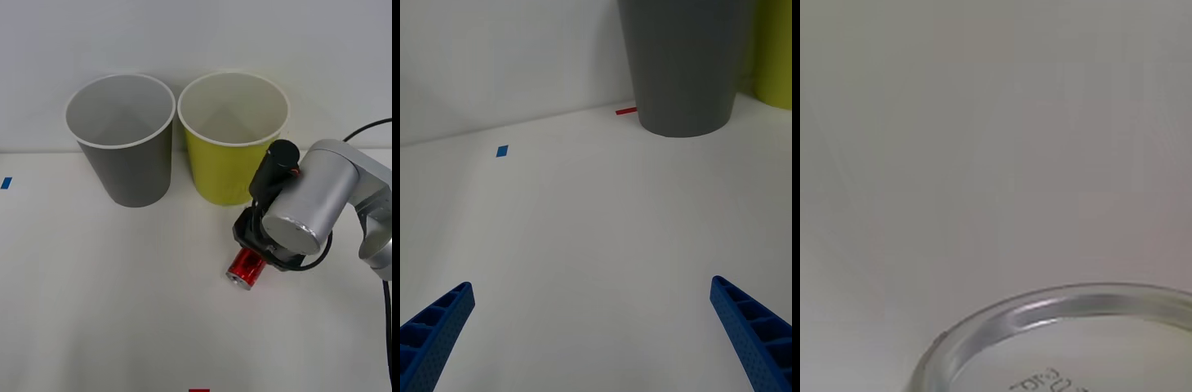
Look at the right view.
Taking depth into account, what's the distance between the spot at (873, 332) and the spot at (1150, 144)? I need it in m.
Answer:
0.080 m.
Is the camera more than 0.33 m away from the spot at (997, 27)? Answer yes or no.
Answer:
No.
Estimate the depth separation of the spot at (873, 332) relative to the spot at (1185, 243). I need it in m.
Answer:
0.028 m.
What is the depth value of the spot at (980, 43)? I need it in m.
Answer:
0.167 m.
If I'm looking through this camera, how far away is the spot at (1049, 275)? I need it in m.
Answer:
0.175 m.
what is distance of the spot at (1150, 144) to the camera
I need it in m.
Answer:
0.161 m.
